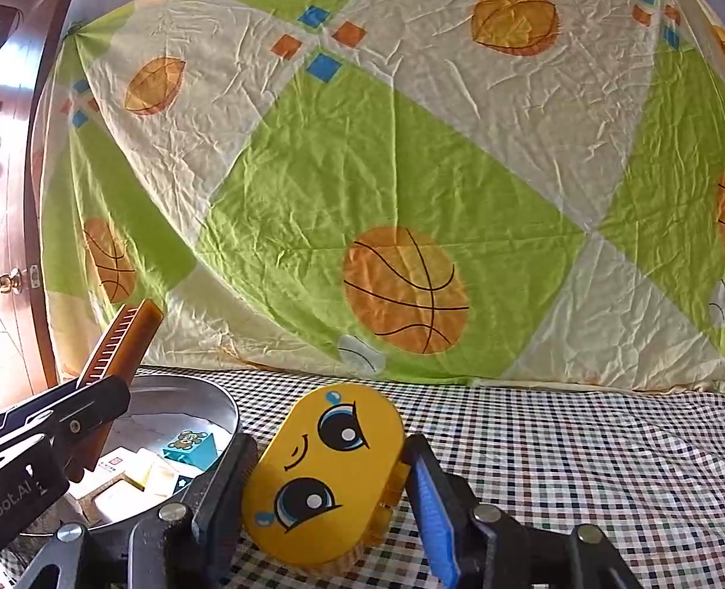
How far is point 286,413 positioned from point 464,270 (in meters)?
0.27

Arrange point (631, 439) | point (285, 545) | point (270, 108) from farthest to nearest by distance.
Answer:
point (270, 108)
point (631, 439)
point (285, 545)

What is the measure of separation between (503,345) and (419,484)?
369 millimetres

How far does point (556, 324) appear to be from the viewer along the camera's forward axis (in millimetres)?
402

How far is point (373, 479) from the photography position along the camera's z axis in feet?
0.30

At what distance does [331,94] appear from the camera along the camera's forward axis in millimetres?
419

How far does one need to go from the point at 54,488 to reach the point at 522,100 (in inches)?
20.21

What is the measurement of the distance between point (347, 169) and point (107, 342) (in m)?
0.35

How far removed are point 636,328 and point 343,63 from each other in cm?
50.3

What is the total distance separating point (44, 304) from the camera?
0.59 meters

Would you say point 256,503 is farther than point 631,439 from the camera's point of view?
No

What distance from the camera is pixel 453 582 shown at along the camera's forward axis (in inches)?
2.25

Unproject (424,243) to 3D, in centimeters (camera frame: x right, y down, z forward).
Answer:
(7.3, -6.1, 42.3)

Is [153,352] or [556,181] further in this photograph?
[153,352]

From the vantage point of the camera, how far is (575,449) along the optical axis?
0.29 m

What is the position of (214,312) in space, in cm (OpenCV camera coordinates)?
(-22.5, 2.3, 52.2)

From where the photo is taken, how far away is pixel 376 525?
8.5 cm

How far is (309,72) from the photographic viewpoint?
0.42 meters

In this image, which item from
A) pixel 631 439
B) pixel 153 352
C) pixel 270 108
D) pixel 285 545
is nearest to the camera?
pixel 285 545

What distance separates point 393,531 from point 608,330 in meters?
0.36

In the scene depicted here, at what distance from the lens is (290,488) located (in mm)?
88

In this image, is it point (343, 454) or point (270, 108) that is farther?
point (270, 108)

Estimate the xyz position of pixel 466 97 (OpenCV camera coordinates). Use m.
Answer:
(0.130, -0.244, 0.387)
